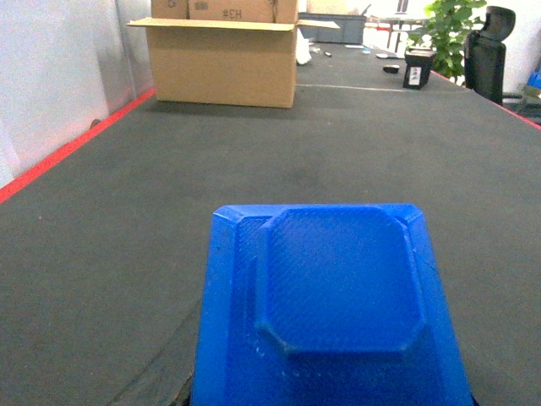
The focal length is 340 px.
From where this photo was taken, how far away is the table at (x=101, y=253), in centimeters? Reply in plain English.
In camera coordinates, the table at (x=101, y=253) has a depth of 49.6 centimeters.
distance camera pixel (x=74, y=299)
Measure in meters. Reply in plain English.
The distance between the lens and pixel (x=74, y=299) is 0.421 meters.
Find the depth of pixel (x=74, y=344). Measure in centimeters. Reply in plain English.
The estimated depth of pixel (x=74, y=344) from the camera is 36.9 centimeters.
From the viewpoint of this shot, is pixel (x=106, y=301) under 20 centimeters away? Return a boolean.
False
